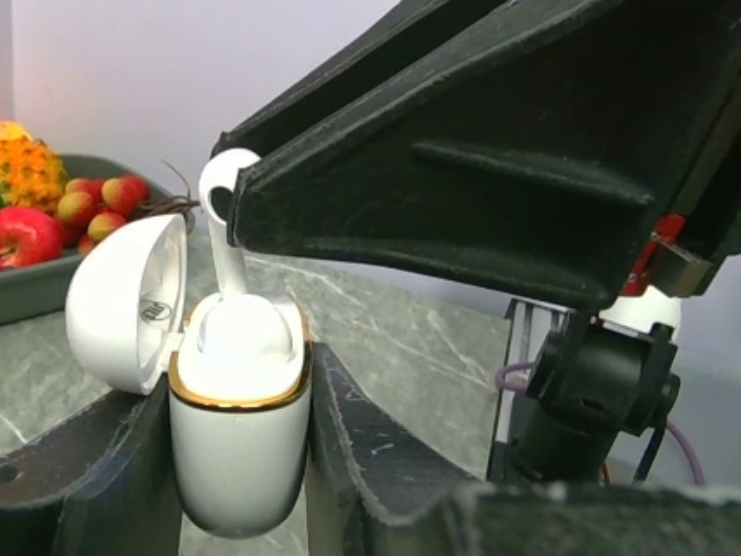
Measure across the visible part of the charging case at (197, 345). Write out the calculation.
Actual size ≈ 5.5 cm
Edge pixels: (116, 232), (298, 487)
Size in the image = √((298 - 116)² + (487 - 232)²) = 313 px
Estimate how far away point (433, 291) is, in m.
0.814
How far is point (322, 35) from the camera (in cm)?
74.9
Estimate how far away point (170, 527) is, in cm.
11.8
